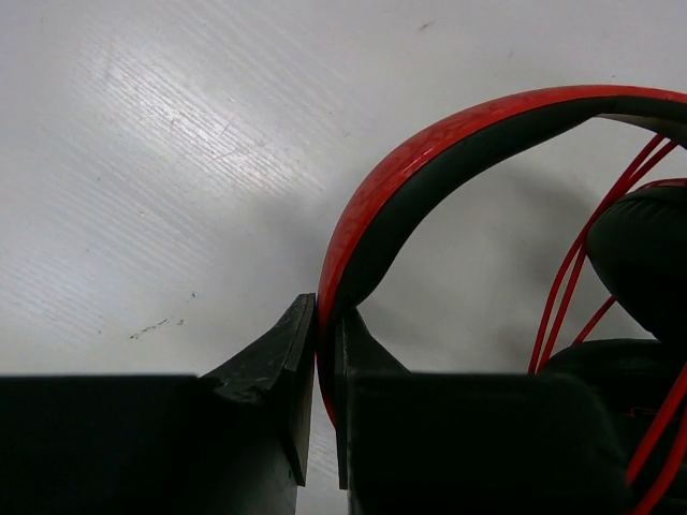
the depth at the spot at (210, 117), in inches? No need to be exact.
8 inches.
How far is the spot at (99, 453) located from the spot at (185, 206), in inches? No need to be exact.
7 inches.
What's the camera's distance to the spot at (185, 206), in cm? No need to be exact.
21 centimeters.
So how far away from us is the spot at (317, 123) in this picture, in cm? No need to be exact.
21 centimeters.
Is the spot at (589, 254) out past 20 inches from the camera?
No.
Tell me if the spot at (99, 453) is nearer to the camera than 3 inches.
Yes.
